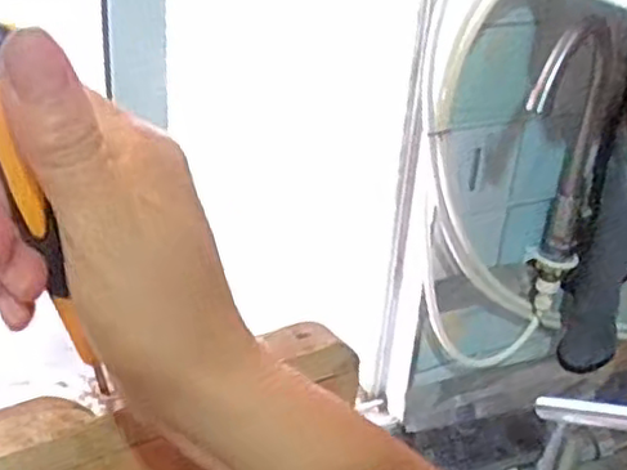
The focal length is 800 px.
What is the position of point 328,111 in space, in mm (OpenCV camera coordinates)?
(19, -140, 940)

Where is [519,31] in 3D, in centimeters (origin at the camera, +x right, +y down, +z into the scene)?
(20.4, -19.8, 80.4)

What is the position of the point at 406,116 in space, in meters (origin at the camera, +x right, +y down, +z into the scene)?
(0.101, -0.126, 0.881)

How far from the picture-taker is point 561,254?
0.94 meters

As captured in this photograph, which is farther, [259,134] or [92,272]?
[259,134]

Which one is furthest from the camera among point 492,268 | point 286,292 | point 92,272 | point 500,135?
point 286,292

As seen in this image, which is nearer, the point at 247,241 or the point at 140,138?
the point at 140,138

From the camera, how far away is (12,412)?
293mm

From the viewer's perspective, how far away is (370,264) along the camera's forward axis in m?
0.99

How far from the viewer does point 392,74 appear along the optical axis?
88.1cm

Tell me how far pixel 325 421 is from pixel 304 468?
0.02 m

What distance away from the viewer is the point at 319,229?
1012mm

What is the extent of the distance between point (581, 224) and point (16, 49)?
32.44 inches

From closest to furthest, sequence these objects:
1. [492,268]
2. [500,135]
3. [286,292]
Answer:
[500,135] → [492,268] → [286,292]

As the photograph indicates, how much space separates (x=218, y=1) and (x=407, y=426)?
0.55m

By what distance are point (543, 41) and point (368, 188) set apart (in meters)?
0.26

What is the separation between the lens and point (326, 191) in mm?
988

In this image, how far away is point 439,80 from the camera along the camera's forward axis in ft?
2.50

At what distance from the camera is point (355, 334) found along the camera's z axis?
1.03 metres

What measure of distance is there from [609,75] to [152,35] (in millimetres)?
471

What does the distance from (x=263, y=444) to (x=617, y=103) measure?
2.531 feet

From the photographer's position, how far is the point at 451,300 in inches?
36.09

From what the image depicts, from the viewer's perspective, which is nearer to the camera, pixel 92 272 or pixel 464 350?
pixel 92 272
